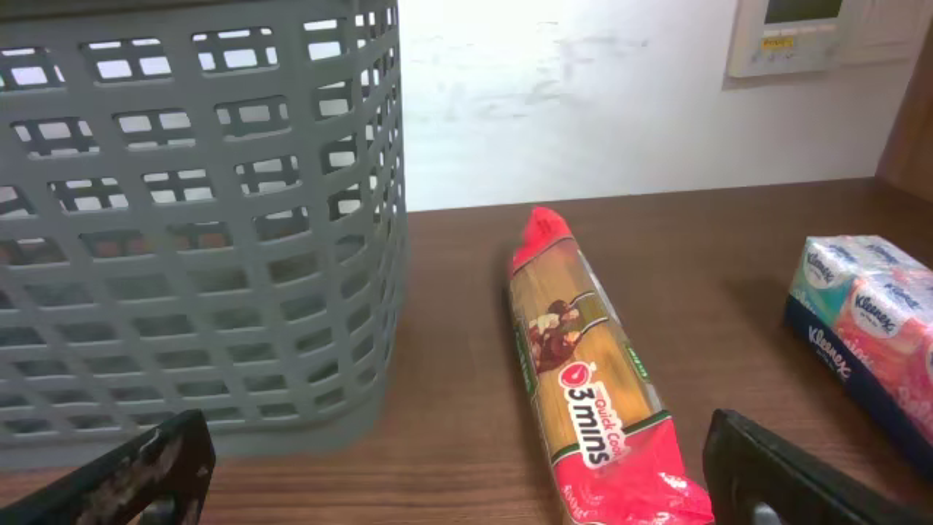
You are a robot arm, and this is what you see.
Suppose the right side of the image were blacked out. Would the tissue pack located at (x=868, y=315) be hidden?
yes
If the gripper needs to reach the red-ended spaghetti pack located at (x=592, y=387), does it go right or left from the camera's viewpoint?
right
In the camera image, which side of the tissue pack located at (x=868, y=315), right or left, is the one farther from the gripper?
right
